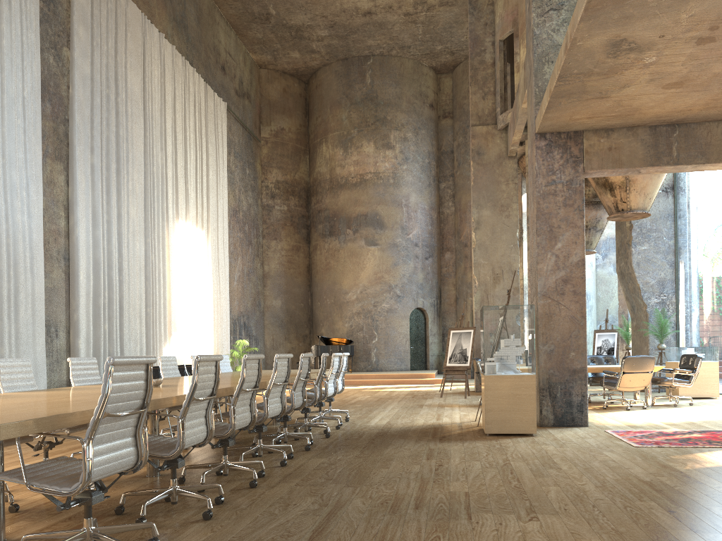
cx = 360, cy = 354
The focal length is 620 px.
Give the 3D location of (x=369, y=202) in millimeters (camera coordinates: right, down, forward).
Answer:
(288, -5384, 21973)

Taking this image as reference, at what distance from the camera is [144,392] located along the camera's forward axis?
3.22 metres

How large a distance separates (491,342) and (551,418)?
47173 millimetres

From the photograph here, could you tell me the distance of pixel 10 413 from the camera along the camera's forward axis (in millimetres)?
2941

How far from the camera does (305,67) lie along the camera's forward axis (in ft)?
74.9

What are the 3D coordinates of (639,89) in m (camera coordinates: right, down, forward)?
(3.05, -2.90, 6.78)

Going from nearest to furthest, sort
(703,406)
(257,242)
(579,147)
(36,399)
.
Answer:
(36,399) < (579,147) < (703,406) < (257,242)

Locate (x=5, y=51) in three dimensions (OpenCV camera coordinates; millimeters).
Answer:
(-5458, -4665, 9527)

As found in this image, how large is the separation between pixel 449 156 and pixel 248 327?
10054 mm

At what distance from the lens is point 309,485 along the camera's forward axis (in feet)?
15.7

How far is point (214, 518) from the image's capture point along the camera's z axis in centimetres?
386

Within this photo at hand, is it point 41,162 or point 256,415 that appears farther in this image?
point 41,162

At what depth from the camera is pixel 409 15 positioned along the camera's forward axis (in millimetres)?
19387

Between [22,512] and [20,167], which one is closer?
[22,512]

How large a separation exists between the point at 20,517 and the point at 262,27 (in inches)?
778

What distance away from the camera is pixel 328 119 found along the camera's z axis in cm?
2259

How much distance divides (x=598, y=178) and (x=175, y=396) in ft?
35.7

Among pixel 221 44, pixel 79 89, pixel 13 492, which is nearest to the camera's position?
pixel 13 492

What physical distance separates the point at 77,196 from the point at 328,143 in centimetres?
1294

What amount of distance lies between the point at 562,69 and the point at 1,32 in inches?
329

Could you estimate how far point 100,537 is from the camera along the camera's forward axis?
9.87 ft

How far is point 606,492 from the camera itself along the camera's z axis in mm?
4382
